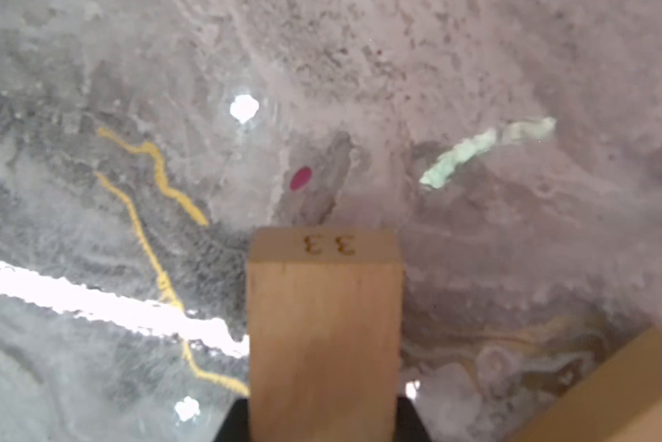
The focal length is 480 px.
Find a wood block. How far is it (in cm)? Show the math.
Pixel: (323, 275)
Opposite edges: (250, 409), (394, 409)
Span in the image = 394 − 250 = 144 px
Actual span ≈ 2.4 cm
Depth = focal length × actual span / span in the image = 480 × 2.4 / 144 = 8.0 cm
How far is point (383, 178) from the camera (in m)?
0.096
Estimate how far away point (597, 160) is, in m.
0.093
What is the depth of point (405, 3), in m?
0.089
